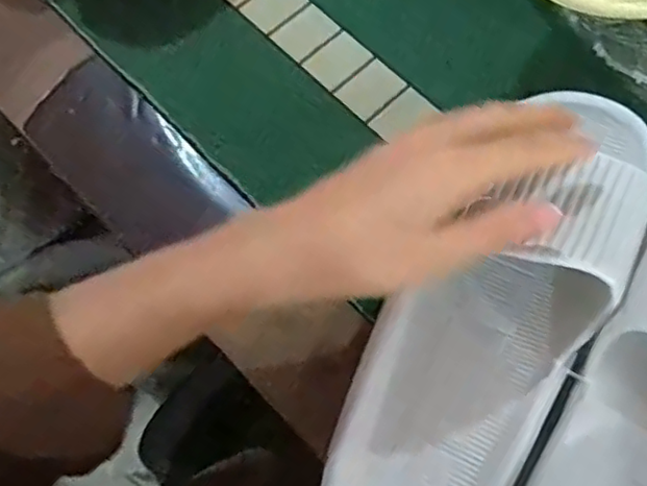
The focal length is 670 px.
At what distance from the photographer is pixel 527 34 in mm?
431

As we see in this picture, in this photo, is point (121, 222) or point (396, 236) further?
point (121, 222)

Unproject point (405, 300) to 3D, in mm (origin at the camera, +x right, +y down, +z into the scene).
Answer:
(45, 30, 352)

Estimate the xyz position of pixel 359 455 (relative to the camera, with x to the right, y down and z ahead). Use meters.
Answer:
(0.020, 0.104, 0.337)

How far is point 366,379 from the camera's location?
0.348 metres

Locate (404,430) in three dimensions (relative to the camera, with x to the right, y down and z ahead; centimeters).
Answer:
(4.3, 9.3, 33.9)

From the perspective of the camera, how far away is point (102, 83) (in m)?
0.462

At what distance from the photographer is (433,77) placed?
0.431 m

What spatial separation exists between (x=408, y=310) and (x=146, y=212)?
195mm

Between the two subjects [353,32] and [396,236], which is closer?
[396,236]

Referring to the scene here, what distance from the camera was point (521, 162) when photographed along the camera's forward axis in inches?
11.87

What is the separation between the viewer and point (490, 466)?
1.066 ft

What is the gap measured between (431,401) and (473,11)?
0.871 ft

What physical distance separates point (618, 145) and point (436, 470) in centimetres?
20.5

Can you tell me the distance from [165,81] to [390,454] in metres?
0.275

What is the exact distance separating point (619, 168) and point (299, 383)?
0.209 m

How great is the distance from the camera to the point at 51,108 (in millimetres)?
470

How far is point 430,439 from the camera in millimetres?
337

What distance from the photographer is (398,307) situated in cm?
35.3

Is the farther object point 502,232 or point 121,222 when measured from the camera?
point 121,222

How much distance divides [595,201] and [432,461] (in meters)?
0.153
